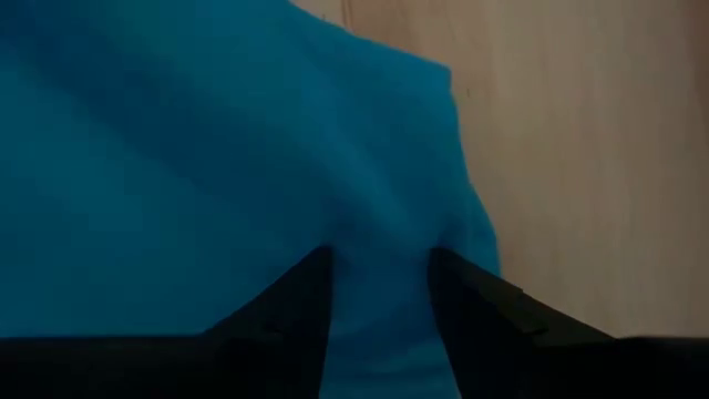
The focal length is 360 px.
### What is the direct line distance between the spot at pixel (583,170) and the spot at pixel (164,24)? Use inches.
6 inches

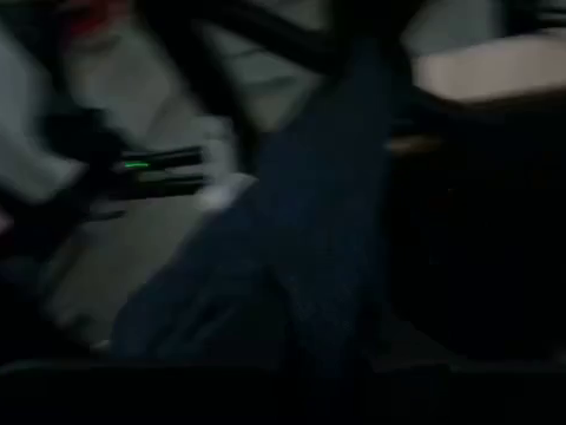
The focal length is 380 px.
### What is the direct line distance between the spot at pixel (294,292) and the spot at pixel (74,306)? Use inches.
84 inches

